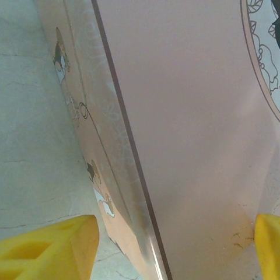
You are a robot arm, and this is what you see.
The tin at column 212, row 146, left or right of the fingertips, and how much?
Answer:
With respect to the gripper tips, the lateral displacement of the tin at column 212, row 146 is 1.3 cm right.
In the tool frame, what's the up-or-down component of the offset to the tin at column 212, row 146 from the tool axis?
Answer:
According to the wrist camera, the tin at column 212, row 146 sits relative to the claw's center line at 3.5 cm up.
